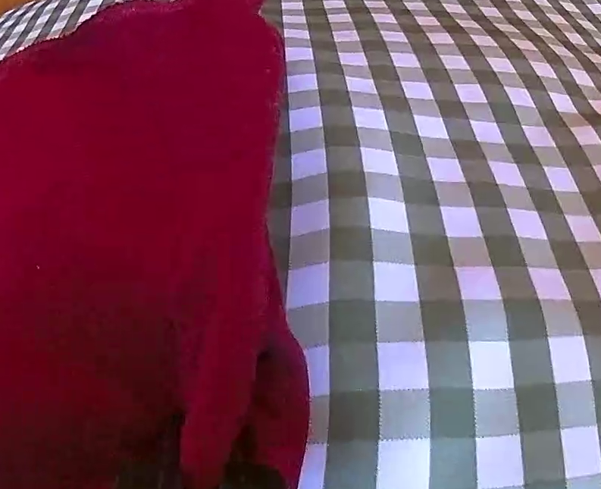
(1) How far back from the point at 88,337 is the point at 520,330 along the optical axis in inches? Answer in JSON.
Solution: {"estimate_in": 1.0}
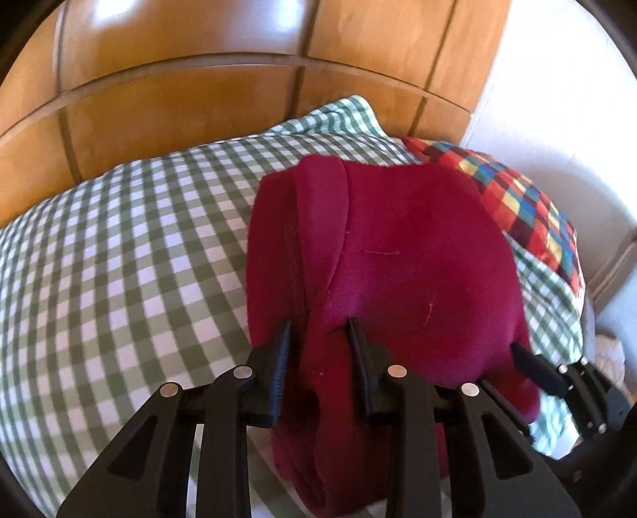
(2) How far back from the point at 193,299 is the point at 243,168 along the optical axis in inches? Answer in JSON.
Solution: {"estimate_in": 4.2}
